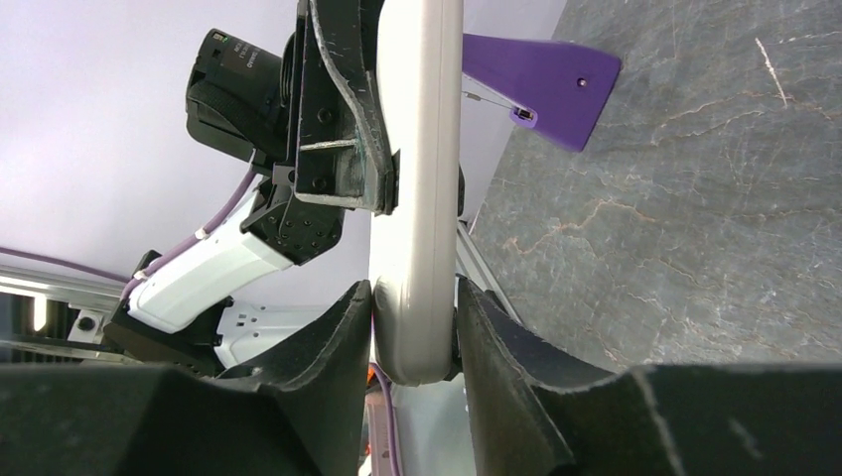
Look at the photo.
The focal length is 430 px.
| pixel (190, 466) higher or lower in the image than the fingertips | Lower. |
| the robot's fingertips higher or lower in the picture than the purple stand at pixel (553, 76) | Lower. |
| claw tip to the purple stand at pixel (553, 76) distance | 38.8 centimeters. |
